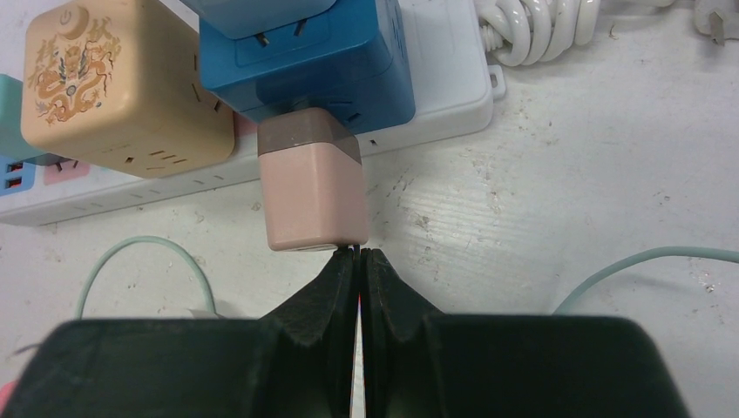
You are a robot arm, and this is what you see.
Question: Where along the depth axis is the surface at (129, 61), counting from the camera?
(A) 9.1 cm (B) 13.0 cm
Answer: (B)

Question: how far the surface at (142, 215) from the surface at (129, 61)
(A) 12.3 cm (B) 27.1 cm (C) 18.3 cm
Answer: (A)

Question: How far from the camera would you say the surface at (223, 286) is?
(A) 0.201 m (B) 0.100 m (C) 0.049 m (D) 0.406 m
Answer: (A)

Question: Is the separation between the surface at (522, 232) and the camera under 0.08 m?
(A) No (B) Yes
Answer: (A)

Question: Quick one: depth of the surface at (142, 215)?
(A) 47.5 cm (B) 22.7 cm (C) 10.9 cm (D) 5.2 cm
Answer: (B)

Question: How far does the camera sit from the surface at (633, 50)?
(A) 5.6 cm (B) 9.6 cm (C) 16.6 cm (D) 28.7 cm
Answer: (C)

